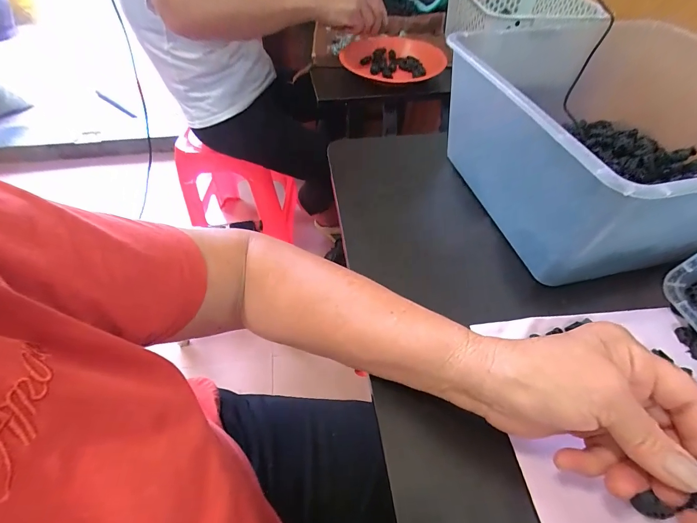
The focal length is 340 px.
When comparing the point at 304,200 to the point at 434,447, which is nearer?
the point at 434,447

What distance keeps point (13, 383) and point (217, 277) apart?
0.142 m

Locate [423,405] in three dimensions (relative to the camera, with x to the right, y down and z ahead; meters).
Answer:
(0.064, 0.123, 0.294)

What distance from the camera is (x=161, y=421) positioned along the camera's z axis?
0.203 meters

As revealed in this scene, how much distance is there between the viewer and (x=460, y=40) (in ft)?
1.368

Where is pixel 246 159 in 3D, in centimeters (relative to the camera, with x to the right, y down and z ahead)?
(-29.2, -29.1, 98.4)

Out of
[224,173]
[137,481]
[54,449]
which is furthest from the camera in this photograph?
[224,173]

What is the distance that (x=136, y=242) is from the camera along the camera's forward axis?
0.728ft

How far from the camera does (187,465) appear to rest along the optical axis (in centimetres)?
20.1

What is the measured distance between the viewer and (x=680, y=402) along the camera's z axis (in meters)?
0.188

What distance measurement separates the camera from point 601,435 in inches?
8.48

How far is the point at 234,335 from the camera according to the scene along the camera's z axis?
1065 mm

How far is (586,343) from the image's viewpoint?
0.196m

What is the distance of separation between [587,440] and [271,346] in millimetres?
954

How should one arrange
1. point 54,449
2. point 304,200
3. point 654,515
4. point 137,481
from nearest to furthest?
point 54,449
point 137,481
point 654,515
point 304,200

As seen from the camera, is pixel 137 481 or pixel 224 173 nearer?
pixel 137 481

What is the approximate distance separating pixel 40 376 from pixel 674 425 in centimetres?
32.7

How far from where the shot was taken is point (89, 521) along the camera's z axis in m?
0.155

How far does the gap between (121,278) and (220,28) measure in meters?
0.558

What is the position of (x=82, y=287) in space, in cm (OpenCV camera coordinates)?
(-14.2, 1.4, 18.3)

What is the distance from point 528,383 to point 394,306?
0.320ft

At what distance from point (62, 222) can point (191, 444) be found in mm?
148

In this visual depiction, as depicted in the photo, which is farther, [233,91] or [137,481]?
[233,91]
